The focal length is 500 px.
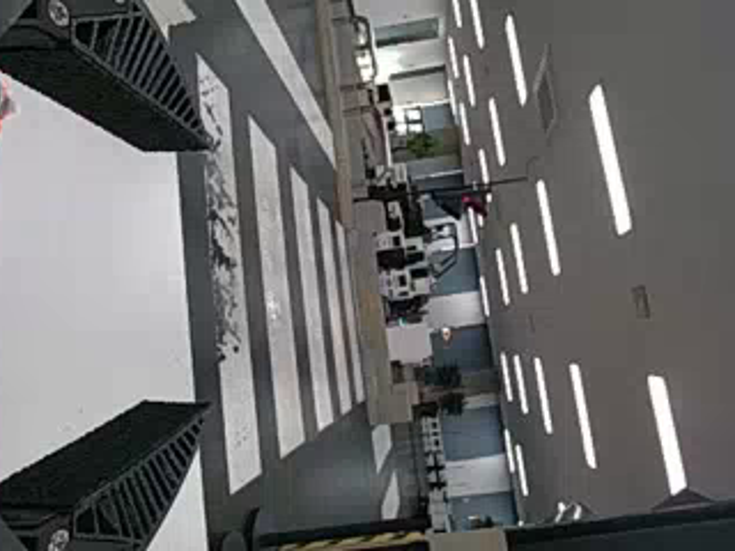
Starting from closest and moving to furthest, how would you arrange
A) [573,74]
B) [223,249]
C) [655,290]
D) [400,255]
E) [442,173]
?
[223,249], [655,290], [573,74], [400,255], [442,173]

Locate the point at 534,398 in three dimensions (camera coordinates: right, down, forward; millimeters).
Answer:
(3088, 2280, 9123)

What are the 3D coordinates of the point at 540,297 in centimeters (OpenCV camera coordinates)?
(265.6, 33.5, 753.5)

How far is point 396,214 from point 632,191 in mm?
5966

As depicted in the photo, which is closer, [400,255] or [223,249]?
[223,249]

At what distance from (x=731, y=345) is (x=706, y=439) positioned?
2.634 ft

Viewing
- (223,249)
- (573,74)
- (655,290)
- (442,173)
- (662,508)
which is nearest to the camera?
(662,508)

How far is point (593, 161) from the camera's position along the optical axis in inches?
176.29

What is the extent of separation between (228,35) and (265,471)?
2709 mm

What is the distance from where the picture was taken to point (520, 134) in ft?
23.78

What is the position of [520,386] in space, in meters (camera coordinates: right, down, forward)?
(3.270, 2.385, 10.546)

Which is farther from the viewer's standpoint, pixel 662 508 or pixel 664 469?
pixel 664 469

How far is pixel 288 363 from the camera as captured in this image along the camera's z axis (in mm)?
3476

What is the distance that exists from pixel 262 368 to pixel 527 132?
5.38 m

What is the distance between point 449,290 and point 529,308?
5745 mm

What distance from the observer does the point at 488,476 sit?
1405.6cm

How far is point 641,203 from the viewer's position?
3.62 metres

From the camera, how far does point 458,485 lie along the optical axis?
14238mm

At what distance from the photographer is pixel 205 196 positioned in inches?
100.09

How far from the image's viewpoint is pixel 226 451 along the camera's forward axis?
236.6cm

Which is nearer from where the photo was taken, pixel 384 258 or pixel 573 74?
pixel 573 74

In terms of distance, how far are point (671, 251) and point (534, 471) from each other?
8255 mm

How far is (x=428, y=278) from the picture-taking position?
10304 mm
